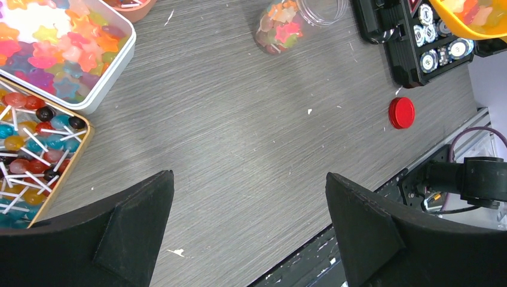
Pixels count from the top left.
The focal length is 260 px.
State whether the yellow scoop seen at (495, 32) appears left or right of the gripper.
right

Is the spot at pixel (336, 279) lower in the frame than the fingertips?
yes

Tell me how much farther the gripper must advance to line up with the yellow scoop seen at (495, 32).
13.9 cm

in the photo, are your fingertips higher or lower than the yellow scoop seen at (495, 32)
lower

